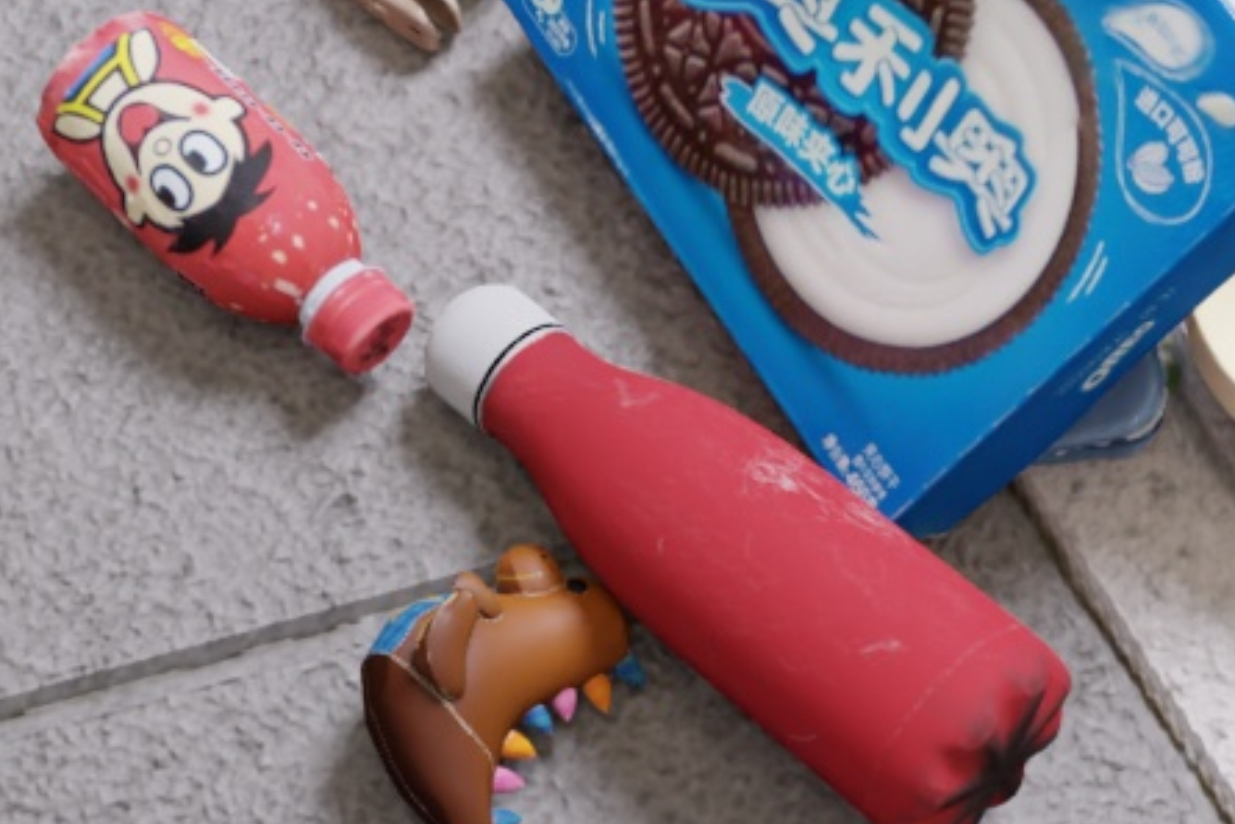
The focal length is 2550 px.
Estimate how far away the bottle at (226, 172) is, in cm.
83.6
